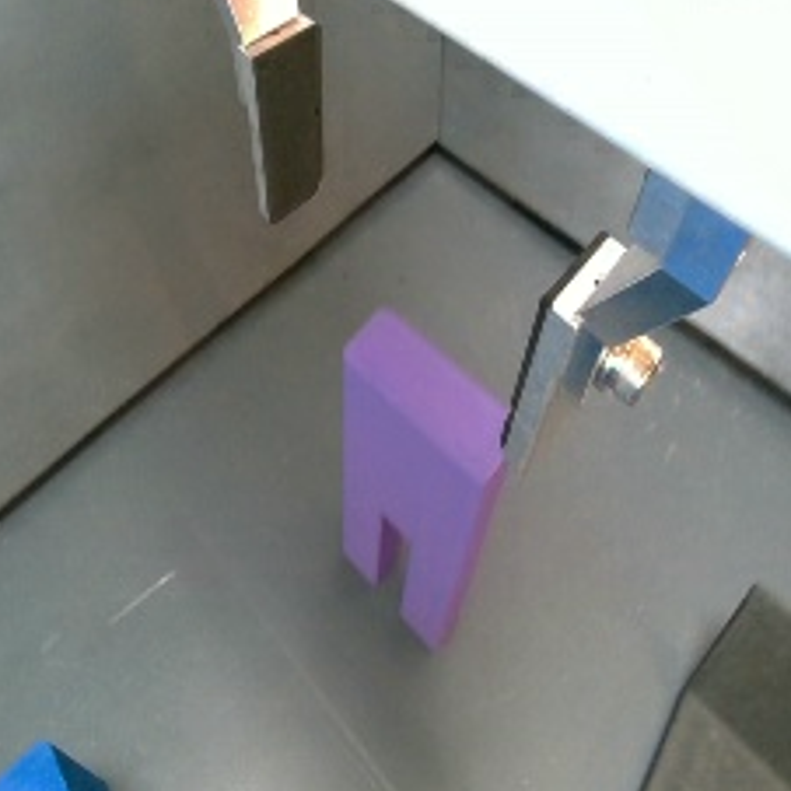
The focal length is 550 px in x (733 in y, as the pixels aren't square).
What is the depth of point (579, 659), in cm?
22.7
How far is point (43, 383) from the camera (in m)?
0.249
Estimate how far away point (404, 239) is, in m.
0.344
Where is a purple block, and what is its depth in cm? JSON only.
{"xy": [421, 453], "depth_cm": 16.1}
